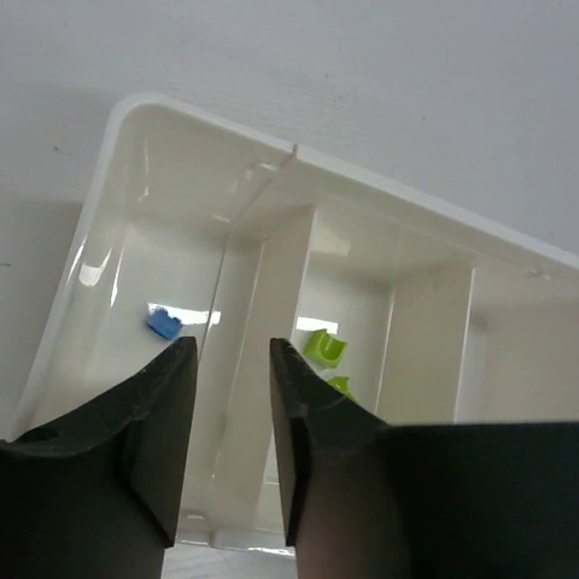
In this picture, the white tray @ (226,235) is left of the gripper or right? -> Left
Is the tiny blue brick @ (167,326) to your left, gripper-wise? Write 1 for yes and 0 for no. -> 1
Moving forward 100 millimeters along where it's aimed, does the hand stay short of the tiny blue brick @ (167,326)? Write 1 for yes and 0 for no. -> 0
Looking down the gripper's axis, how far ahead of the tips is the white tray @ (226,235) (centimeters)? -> 10.6 centimeters
